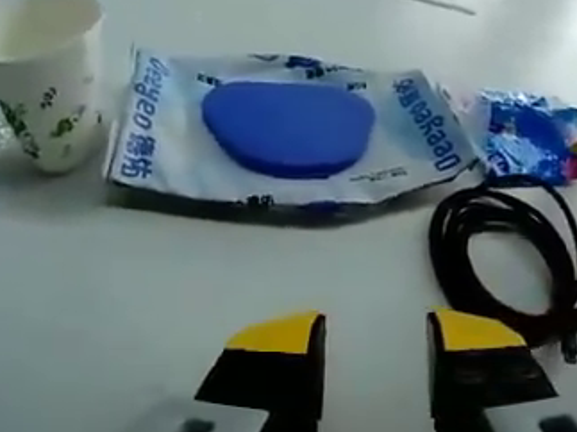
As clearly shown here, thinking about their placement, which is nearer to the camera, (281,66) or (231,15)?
(281,66)

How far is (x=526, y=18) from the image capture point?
455 mm

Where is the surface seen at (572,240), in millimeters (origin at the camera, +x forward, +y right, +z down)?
(218, 203, 27)

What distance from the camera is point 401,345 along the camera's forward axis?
17.0 cm

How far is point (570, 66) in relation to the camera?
39.3 centimetres

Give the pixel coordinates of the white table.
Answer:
[9, 313]

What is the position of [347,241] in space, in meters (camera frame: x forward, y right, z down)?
(0.197, 0.031, 0.014)

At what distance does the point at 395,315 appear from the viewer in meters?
0.178

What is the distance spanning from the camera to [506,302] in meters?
0.187

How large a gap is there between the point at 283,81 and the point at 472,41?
0.839 feet

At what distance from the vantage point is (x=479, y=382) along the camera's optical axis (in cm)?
7.5

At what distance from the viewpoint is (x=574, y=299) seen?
17.9 cm

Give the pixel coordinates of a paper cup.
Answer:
(45, 72)

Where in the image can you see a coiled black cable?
[510, 259]

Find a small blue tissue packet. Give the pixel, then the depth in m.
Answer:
(524, 131), 0.261 m

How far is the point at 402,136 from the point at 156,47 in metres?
0.194

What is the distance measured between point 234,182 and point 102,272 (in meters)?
0.083

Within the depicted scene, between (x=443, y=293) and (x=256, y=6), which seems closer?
(x=443, y=293)

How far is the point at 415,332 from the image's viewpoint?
0.174 metres

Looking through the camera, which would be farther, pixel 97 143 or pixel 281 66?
pixel 281 66

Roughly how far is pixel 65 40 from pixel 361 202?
0.167 meters
